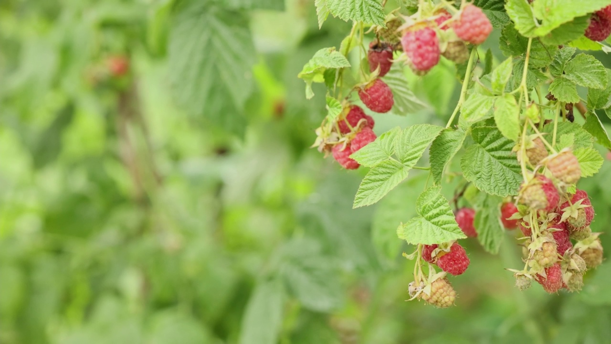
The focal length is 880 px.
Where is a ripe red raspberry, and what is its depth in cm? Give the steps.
Pixel: (421, 49)
Edge pixels: (418, 28), (425, 73)
Apparent size = sqrt((425 - 418)**2 + (73 - 28)**2) = 46 px
True size ~ 1.9 cm
Distance = focal length * true size / apparent size = 880 * 1.9 / 46 = 36.3 cm
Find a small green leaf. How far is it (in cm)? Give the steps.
Pixel: (431, 221)
Edge pixels: (409, 243), (447, 204)
Apparent size = sqrt((447 - 409)**2 + (243 - 204)**2) = 54 px
True size ~ 2.5 cm
Distance = focal length * true size / apparent size = 880 * 2.5 / 54 = 40.7 cm
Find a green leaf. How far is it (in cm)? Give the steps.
Pixel: (211, 62)
Edge pixels: (200, 2), (223, 125)
Apparent size = sqrt((223 - 200)**2 + (125 - 2)**2) = 125 px
True size ~ 9.1 cm
Distance = focal length * true size / apparent size = 880 * 9.1 / 125 = 64.1 cm
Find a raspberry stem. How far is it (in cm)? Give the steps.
Pixel: (464, 86)
Edge pixels: (448, 127), (476, 48)
Apparent size = sqrt((476 - 448)**2 + (127 - 48)**2) = 84 px
True size ~ 3.8 cm
Distance = focal length * true size / apparent size = 880 * 3.8 / 84 = 39.8 cm
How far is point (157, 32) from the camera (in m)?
0.695
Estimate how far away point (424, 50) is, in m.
0.379
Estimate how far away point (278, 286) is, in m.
0.733
